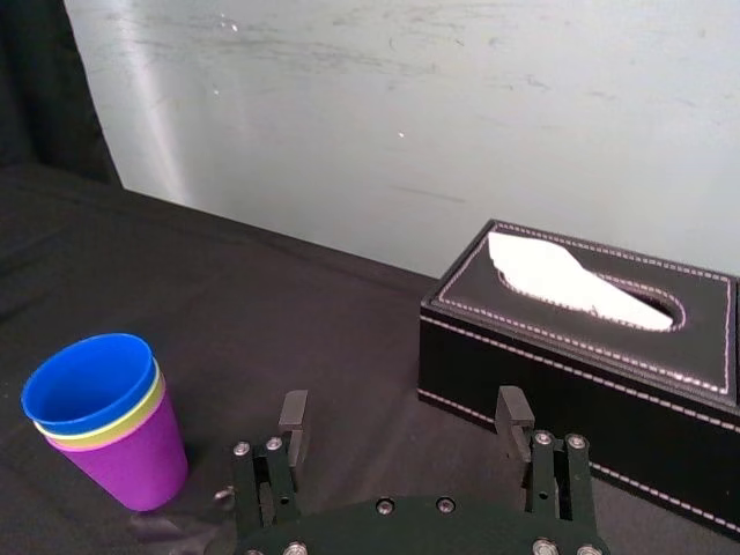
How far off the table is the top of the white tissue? about 11.3 cm
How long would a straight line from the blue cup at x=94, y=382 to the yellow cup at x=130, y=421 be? about 5.8 cm
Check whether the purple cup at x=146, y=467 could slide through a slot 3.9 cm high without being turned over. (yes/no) no
